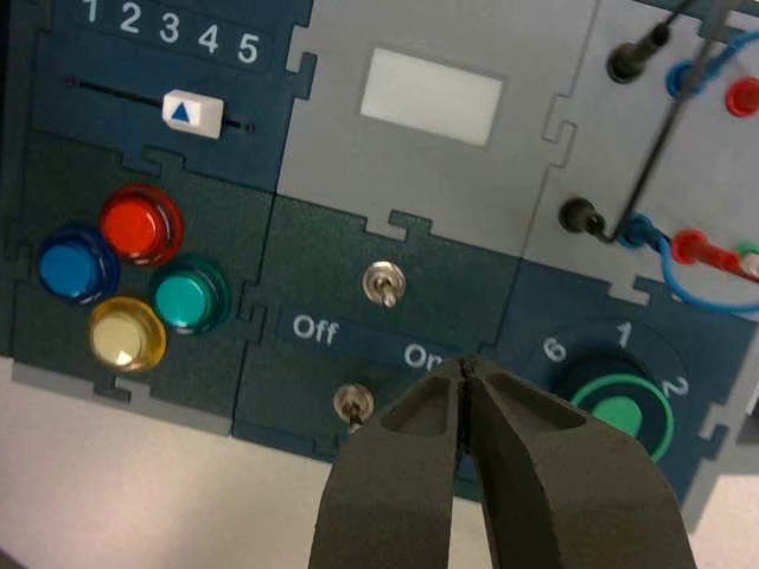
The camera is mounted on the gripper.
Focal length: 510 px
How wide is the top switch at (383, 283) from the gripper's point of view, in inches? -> 0.7 inches
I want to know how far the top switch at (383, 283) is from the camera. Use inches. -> 8.0 inches
